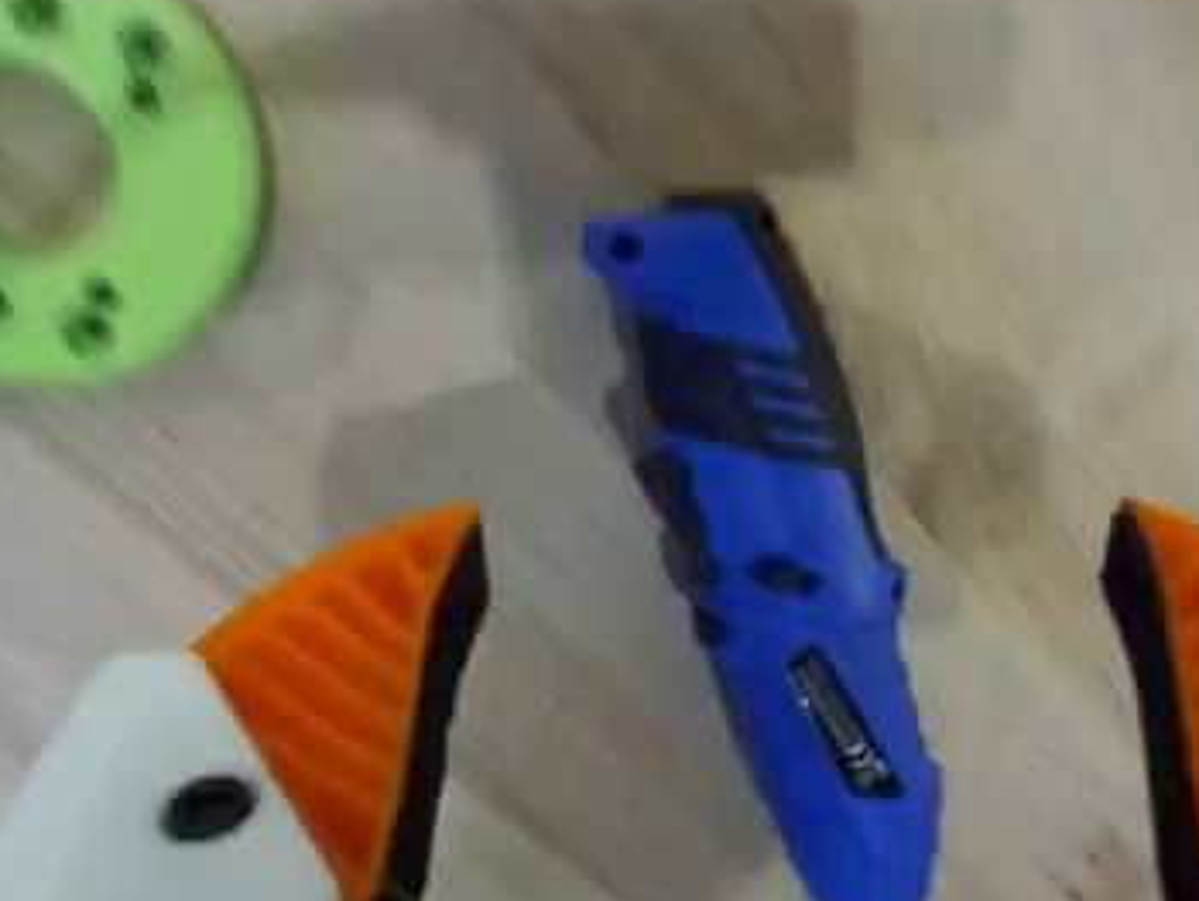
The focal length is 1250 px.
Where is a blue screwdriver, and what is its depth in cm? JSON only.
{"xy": [772, 649], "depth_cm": 30.5}
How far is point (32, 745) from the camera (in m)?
0.302
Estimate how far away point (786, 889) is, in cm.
37.6
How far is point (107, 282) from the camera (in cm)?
26.1
